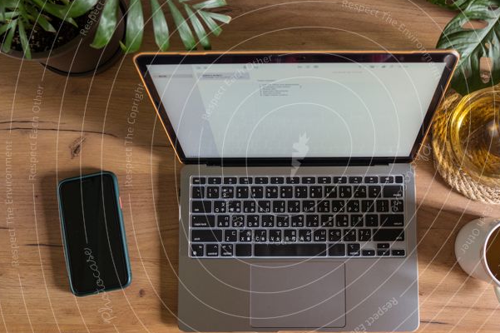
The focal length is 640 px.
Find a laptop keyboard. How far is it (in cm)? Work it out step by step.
Position in the image: (296, 216)
Edges: (190, 216), (404, 216)
Apparent size = 404 − 190 = 214 px
Physical size ≈ 25.9 cm
Depth = focal length × physical size ÷ apparent size = 640 × 25.9 ÷ 214 = 77.5 cm
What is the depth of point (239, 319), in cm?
77.4
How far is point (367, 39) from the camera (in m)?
0.805
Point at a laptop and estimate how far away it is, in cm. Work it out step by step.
Position in the image: (297, 186)
Edges: (292, 53), (302, 328)
Apparent size = √((302 − 292)² + (328 − 53)²) = 275 px
Physical size ≈ 33.0 cm
Depth = focal length × physical size ÷ apparent size = 640 × 33.0 ÷ 275 = 76.8 cm
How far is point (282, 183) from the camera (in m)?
0.780
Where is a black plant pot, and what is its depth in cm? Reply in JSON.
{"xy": [76, 49], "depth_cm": 72.7}
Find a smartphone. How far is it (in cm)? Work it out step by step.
Position in the image: (93, 234)
Edges: (86, 175), (101, 291)
Apparent size = √((101 − 86)² + (291 − 175)²) = 117 px
Physical size ≈ 14.3 cm
Depth = focal length × physical size ÷ apparent size = 640 × 14.3 ÷ 117 = 78.2 cm
